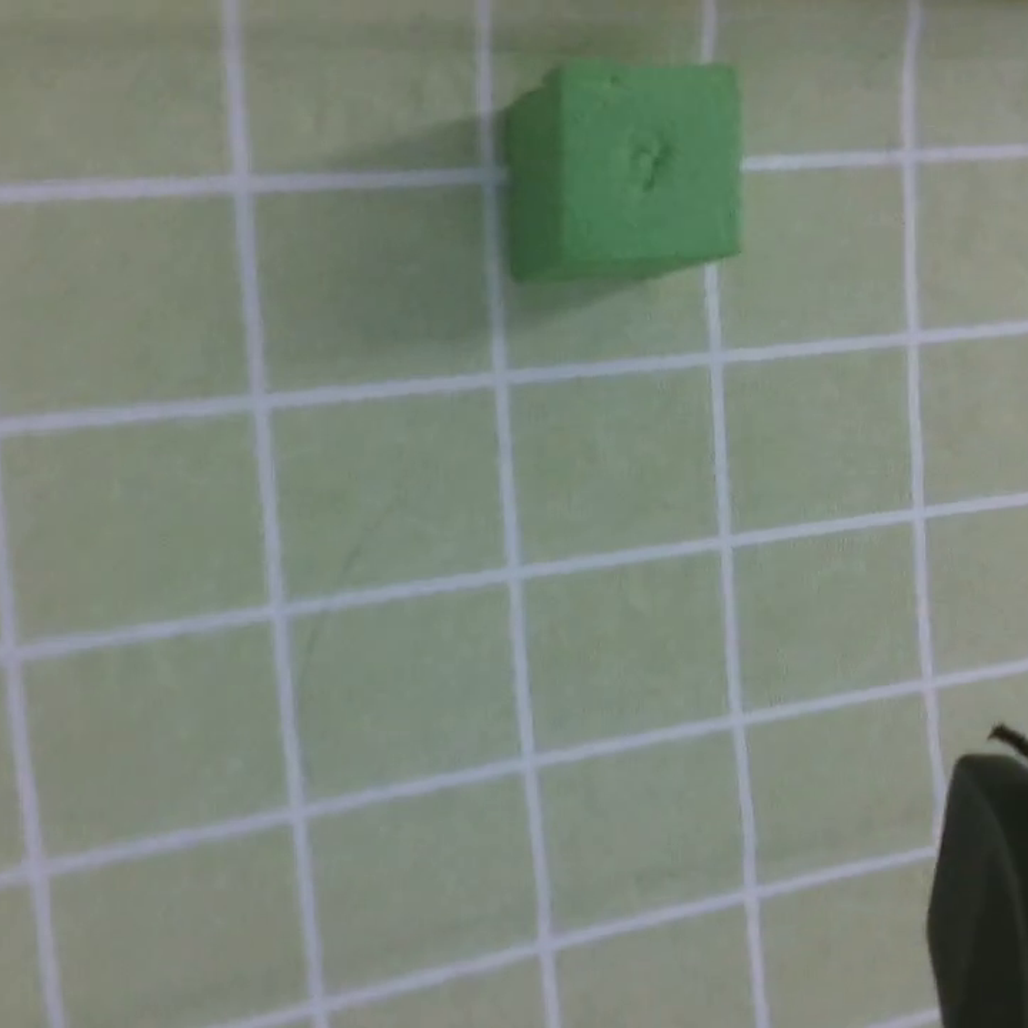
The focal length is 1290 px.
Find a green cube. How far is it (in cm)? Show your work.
Location: (621, 133)
Endpoints: (509, 170), (738, 170)
Size in pixels = 738 − 509 = 229 px
Actual size ≈ 4.5 cm
Distance = focal length × actual size / size in pixels = 1290 × 4.5 / 229 = 25.3 cm
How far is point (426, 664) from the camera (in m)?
0.265
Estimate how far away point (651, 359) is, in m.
0.275
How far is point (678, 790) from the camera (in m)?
0.285
